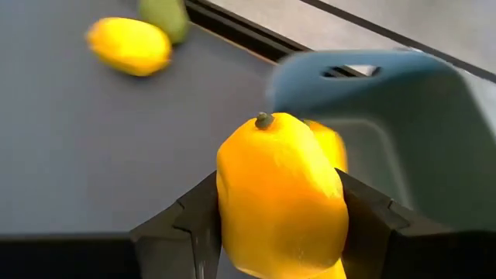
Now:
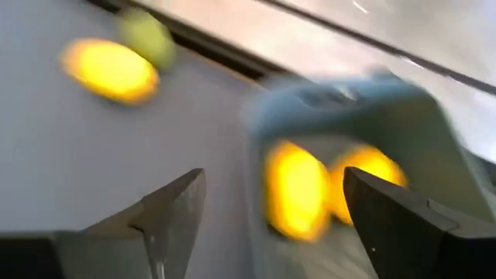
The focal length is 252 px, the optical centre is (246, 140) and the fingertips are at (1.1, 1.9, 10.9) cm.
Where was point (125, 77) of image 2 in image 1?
[145, 48]
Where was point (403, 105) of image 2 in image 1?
[422, 76]
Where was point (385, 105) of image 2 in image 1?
[404, 76]
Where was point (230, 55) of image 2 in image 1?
[245, 31]
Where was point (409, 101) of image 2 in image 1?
[429, 71]
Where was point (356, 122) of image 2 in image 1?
[374, 98]
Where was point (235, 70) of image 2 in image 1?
[249, 49]
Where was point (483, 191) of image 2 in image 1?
out of view
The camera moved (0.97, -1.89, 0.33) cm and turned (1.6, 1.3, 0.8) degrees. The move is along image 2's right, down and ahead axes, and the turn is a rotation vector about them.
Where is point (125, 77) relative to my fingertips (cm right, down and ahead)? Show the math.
Same point in image 1: (145, 48)
Lens distortion: small
Corrected for the turn = (145, 48) rotated by (-1.6, -1.3, -0.8) degrees = (138, 57)
Shift in y = 57 - 77 = -20 px
Pixels from centre = 57 - 140 = -83 px
Depth = (focal length * move down - pixels from centre * move ahead) / shift = (252 * (-1.89) - (-83) * 0.33) / (-20) = (-476.28 - (-27.39)) / (-20) = -448.89 / (-20) = 22.4 cm
Right of the camera = (x - centre x) * depth / focal length = (125 - 246) * 22.4 / 252 = -10.8 cm
Down from the camera = (y - centre y) * depth / focal length = (77 - 140) * 22.4 / 252 = -5.6 cm
From the fingertips = (right, down, depth) - fingertips = (-10.8, -5.6, 22.4) - (1.1, 1.9, 10.9) = (-11.9, -7.5, 11.5) cm
Would closing now pinch that exact spot? no
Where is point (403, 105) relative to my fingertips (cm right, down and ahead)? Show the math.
Same point in image 1: (422, 76)
Lens distortion: small
Corrected for the turn = (422, 76) rotated by (-1.6, -1.3, -0.8) degrees = (412, 82)
Shift in y = 82 - 105 = -23 px
Pixels from centre = 82 - 140 = -58 px
Depth = (focal length * move down - pixels from centre * move ahead) / shift = (252 * (-1.89) - (-58) * 0.33) / (-23) = (-476.28 - (-19.14)) / (-23) = -457.14 / (-23) = 19.9 cm
Right of the camera = (x - centre x) * depth / focal length = (403 - 246) * 19.9 / 252 = 12.4 cm
Down from the camera = (y - centre y) * depth / focal length = (105 - 140) * 19.9 / 252 = -2.8 cm
From the fingertips = (right, down, depth) - fingertips = (12.4, -2.8, 19.9) - (1.1, 1.9, 10.9) = (11.3, -4.7, 9.0) cm
Would closing now pinch that exact spot? no
